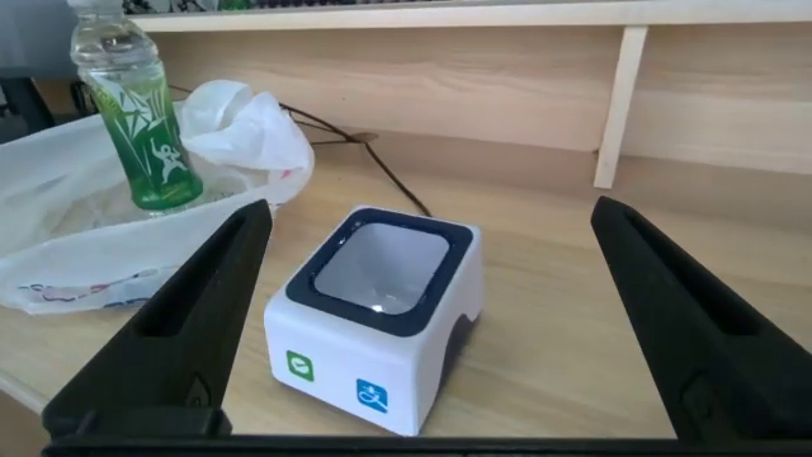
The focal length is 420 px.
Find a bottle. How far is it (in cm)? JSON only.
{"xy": [114, 51], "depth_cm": 33.8}
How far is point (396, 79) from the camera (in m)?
0.58
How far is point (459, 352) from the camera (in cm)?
25.6
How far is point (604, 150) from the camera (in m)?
0.41
